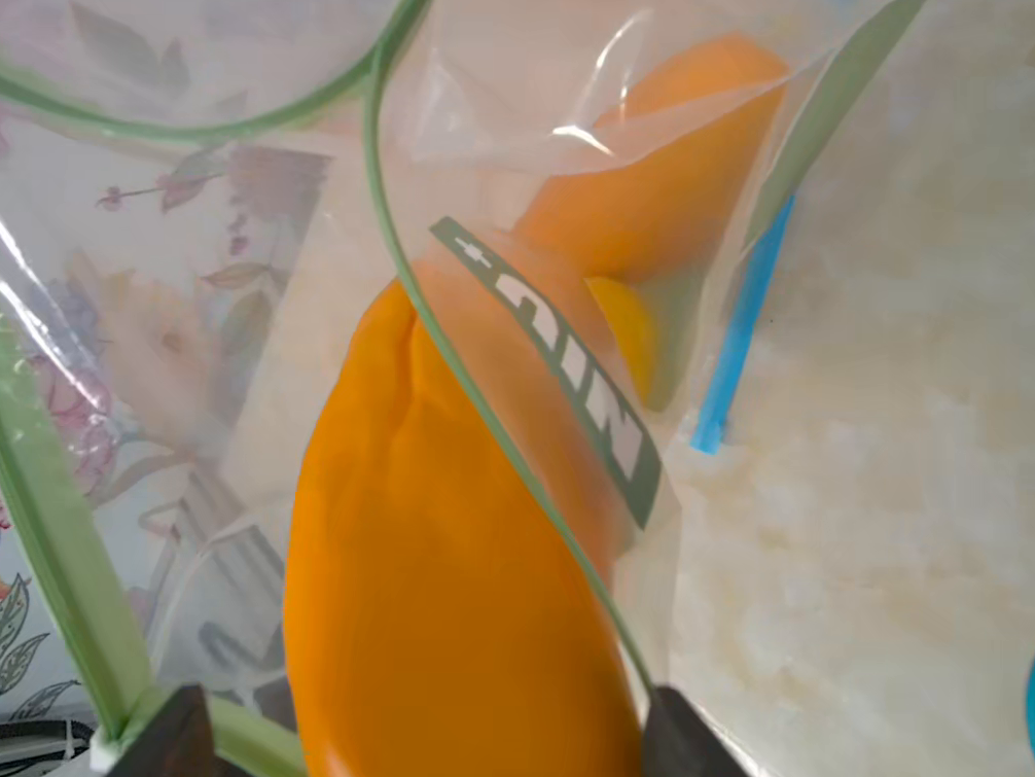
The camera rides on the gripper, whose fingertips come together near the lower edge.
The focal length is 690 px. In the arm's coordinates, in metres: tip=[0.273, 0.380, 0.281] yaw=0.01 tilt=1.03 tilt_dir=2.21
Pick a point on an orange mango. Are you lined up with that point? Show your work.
Orange mango: at (457, 659)
Spot straight below the gripper: (442, 736)
Error right in the image ≈ 0.002 m
Error up in the image ≈ 0.010 m
Image right, in the arm's axes = (cos(yaw), sin(yaw)) = (cos(0.01), sin(0.01)) = (1.000, 0.010)
Image up, in the arm's axes = (-sin(yaw), cos(yaw)) = (-0.010, 1.000)
Move = error right × image right + error up × image up = 0.002 × (1.000, 0.010) + 0.010 × (-0.010, 1.000) = (0.002, 0.010) m
Goal = tip + move = (0.273, 0.380) + (0.002, 0.010) = (0.275, 0.390) m
Length of the move = √(0.002² + 0.010²) = 0.010 m
Lined up (within 0.02 m)? 0.010 < 0.02, so yes
